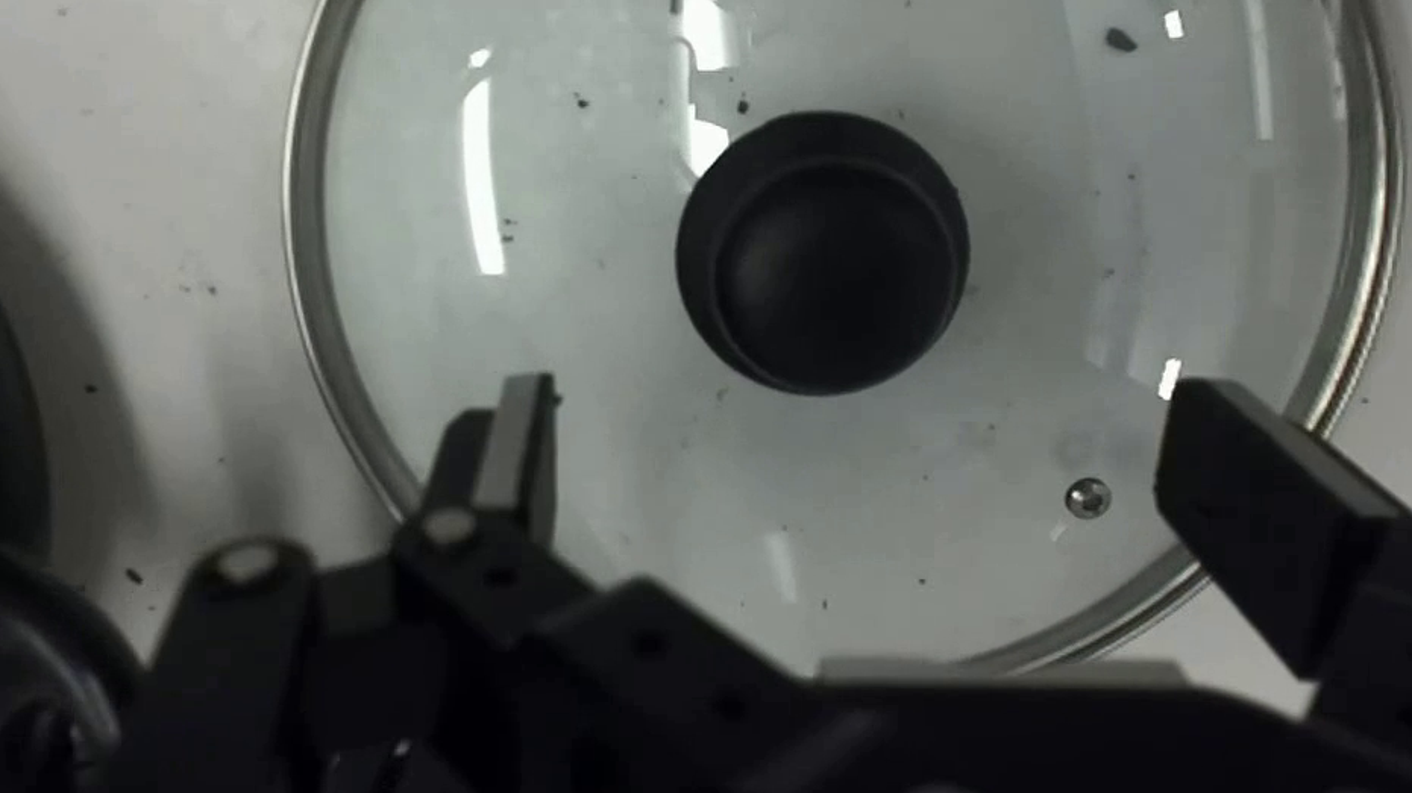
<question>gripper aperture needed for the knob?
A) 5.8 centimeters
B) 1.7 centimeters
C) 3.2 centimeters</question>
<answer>A) 5.8 centimeters</answer>
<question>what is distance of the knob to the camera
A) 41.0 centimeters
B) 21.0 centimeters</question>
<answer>B) 21.0 centimeters</answer>
